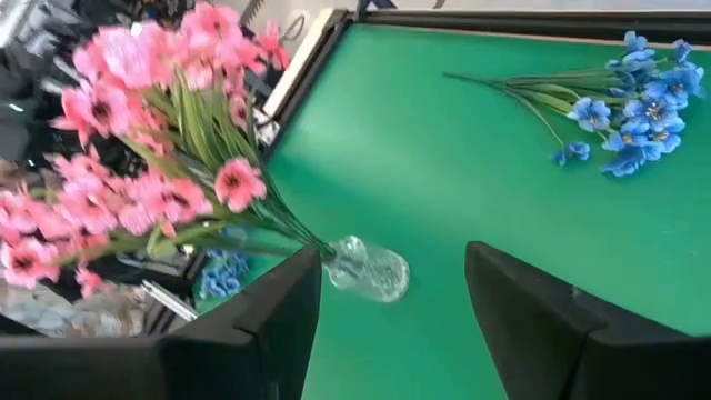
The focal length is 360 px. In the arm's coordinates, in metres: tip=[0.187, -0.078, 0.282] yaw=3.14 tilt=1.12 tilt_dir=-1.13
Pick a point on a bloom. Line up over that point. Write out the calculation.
Bloom: pixel (240, 187)
Spot straight below the gripper: (611, 372)
Gap right in the image ≈ -0.109 m
Gap up in the image ≈ 0.081 m
Image right, in the arm's axes = (cos(yaw), sin(yaw)) = (cos(3.14), sin(3.14)) = (-1.000, 0.002)
Image up, in the arm's axes = (-sin(yaw), cos(yaw)) = (-0.002, -1.000)
Move = gap right * image right + gap up * image up = -0.109 * (-1.000, 0.002) + 0.081 * (-0.002, -1.000) = (0.109, -0.081) m
Goal = tip + move = (0.187, -0.078) + (0.109, -0.081) = (0.296, -0.159) m
Distance to move = sqrt(0.109^2 + (-0.081)^2) = 0.136 m
Lined up to begin with (within 0.02 m)? 0.136 >= 0.02, so no
